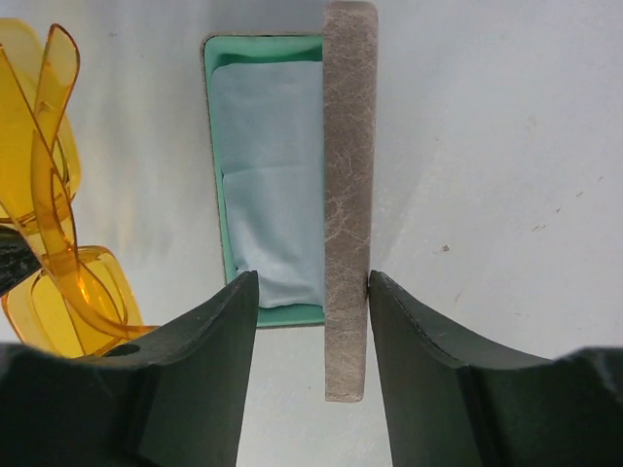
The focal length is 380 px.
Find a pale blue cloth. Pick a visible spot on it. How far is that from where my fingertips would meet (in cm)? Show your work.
Where the fingertips would meet: pixel (312, 279), depth: about 14.9 cm
Pale blue cloth: pixel (265, 104), depth: about 20.8 cm
Ahead = object depth - fingertip depth = 20.8 - 14.9 = 5.9 cm
Right of the fingertips: about -2.7 cm
Down from the fingertips: about -8.9 cm
Straight-line distance = sqrt(ahead^2 + right^2 + down^2) = sqrt(5.9^2 + (-2.7)^2 + (-8.9)^2) = 11.0 cm
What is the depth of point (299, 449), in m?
0.29
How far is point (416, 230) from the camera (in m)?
0.24
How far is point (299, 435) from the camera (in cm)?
28.9
